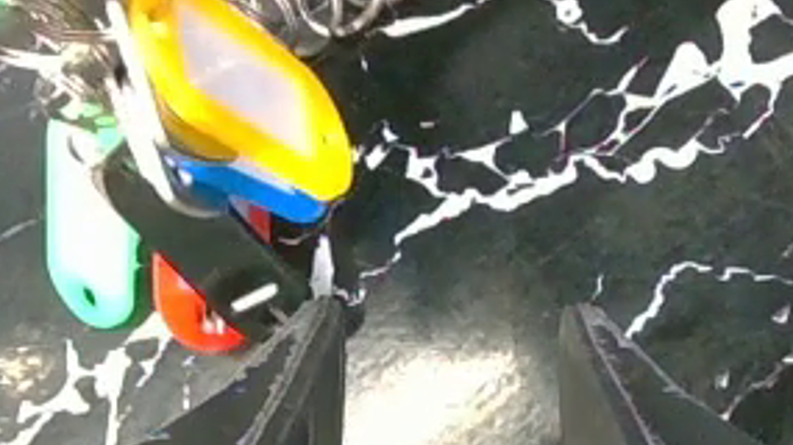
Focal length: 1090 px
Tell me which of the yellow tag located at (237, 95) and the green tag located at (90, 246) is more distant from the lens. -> green tag
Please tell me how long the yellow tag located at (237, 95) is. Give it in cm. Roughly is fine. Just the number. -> 4
